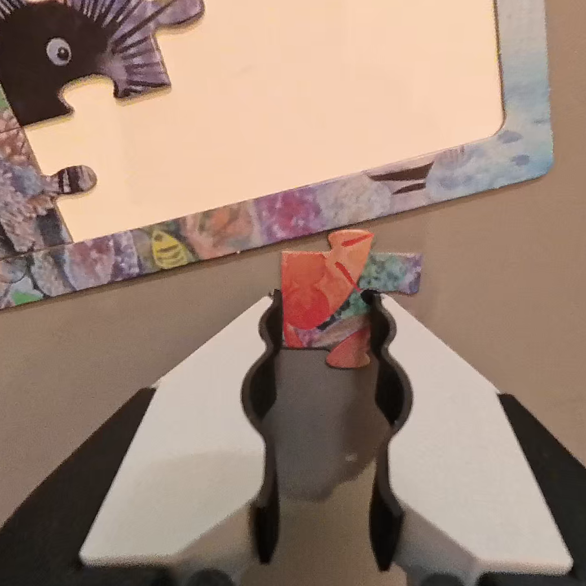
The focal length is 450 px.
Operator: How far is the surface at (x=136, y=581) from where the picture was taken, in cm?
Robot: 5.8 centimetres
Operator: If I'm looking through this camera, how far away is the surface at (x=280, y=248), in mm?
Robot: 154 millimetres
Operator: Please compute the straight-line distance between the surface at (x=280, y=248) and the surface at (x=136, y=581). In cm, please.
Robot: 11.0 centimetres
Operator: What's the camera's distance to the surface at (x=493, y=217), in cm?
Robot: 14.4 centimetres
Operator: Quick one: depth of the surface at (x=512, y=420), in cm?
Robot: 8.1 centimetres
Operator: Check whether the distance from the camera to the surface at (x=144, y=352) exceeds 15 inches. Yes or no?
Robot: No
